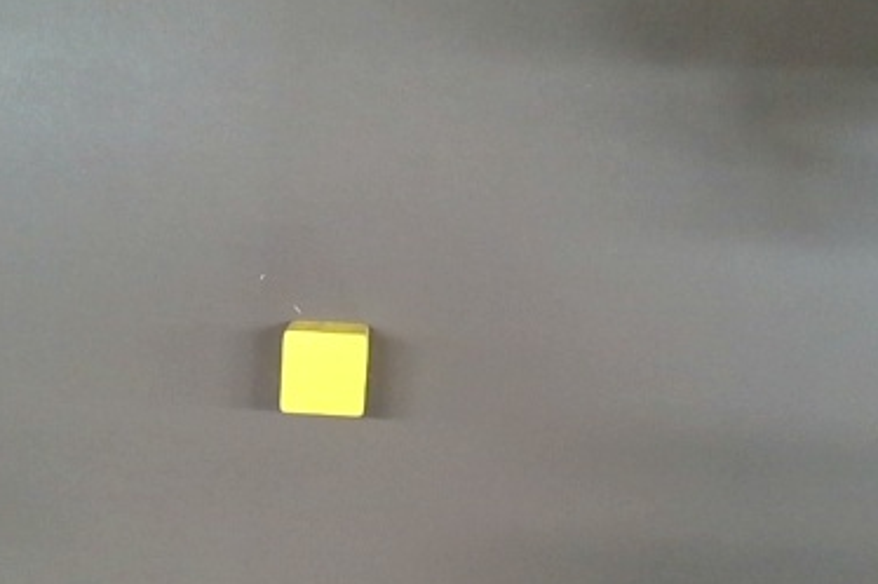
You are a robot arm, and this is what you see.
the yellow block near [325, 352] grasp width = 4.9 cm
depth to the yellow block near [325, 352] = 52.9 cm
